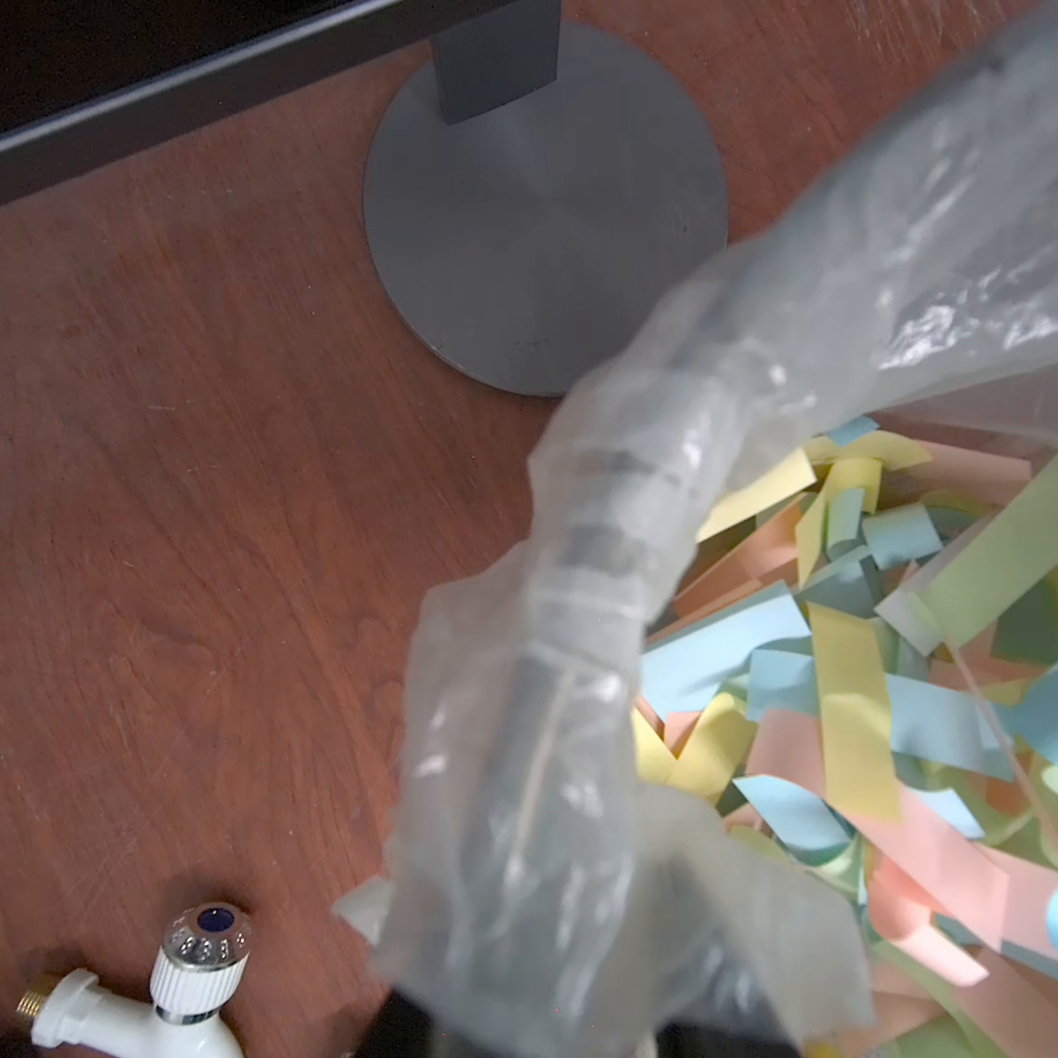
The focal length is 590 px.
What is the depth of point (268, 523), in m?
0.302
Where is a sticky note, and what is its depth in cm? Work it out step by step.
Position in the image: (864, 784)
Edge pixels: (844, 614), (865, 814)
Apparent span = sqrt((865 - 844)**2 + (814 - 614)**2) = 201 px
Actual span ~ 5.4 cm
Distance from the camera = focal length * actual span / apparent span = 590 * 5.4 / 201 = 15.9 cm
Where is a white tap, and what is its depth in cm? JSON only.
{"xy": [70, 1001], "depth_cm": 26.4}
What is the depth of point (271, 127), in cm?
31.5
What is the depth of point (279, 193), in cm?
31.3
